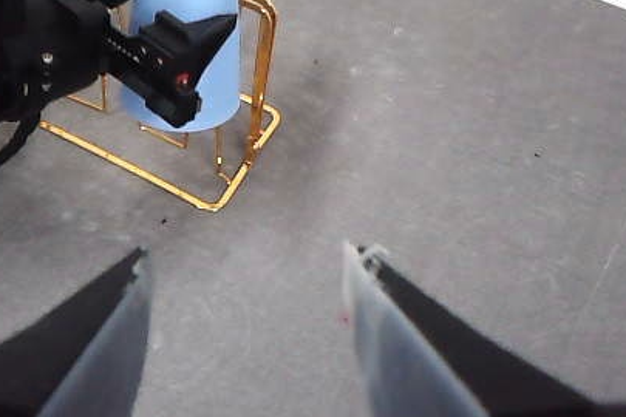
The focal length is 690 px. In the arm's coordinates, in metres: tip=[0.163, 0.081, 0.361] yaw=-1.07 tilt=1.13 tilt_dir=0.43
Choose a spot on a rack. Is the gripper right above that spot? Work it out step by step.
Rack: at (260, 79)
Where the gripper would land: below the picture
Offset right in the picture ≈ 0.035 m
Offset up in the picture ≈ 0.305 m
Picture right, in the arm's axes = (cos(yaw), sin(yaw)) = (cos(-1.07), sin(-1.07)) = (0.480, -0.877)
Picture up, in the arm's axes = (-sin(yaw), cos(yaw)) = (0.877, 0.480)
Move = offset right · picture right + offset up · picture up = 0.035 · (0.480, -0.877) + 0.305 · (0.877, 0.480) = (0.284, 0.116) m
Target = tip + move = (0.163, 0.081) + (0.284, 0.116) = (0.447, 0.197) m
Distance to move = √(0.284² + 0.116²) = 0.307 m
Lined up (within 0.02 m)? 0.307 ≥ 0.02, so no
